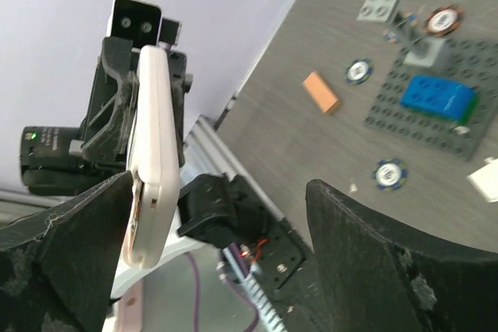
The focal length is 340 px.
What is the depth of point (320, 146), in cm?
49.0
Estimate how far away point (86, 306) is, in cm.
10.1
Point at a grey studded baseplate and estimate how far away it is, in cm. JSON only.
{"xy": [487, 61], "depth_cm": 34.7}
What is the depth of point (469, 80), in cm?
35.5
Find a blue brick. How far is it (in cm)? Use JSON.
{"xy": [436, 96], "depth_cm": 33.8}
